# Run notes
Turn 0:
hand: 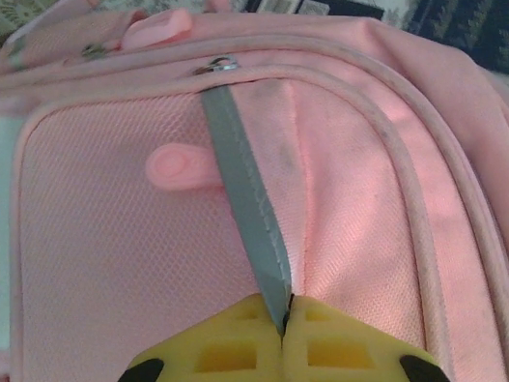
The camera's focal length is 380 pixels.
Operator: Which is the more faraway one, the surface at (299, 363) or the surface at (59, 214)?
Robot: The surface at (59, 214)
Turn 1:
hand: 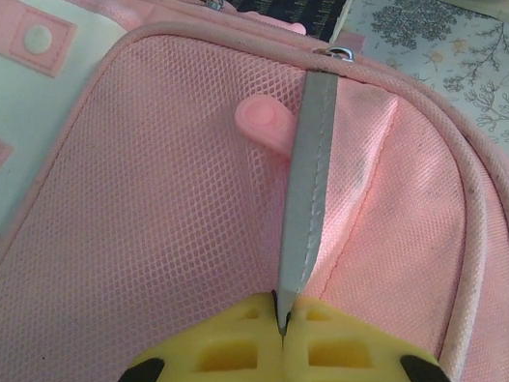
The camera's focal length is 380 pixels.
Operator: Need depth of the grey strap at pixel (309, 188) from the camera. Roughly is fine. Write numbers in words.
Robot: One hundred three millimetres
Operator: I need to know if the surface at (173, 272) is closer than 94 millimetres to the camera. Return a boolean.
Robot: False
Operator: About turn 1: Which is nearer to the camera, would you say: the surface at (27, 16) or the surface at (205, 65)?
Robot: The surface at (205, 65)
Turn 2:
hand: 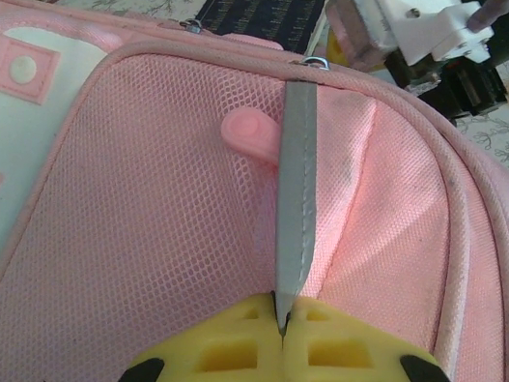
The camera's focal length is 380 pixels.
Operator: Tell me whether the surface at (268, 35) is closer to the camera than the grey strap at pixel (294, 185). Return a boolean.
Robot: False
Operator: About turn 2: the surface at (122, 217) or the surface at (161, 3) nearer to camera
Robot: The surface at (122, 217)
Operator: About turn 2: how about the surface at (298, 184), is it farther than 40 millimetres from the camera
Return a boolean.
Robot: True
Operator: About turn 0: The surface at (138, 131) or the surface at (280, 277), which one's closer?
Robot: The surface at (280, 277)
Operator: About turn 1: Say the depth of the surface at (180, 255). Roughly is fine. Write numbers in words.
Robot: One hundred twenty millimetres
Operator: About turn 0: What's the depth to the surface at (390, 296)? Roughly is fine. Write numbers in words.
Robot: One hundred fourteen millimetres
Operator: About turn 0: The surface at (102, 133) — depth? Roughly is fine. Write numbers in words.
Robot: One hundred thirty millimetres
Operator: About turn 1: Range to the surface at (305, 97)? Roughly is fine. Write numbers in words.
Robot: One hundred seventeen millimetres
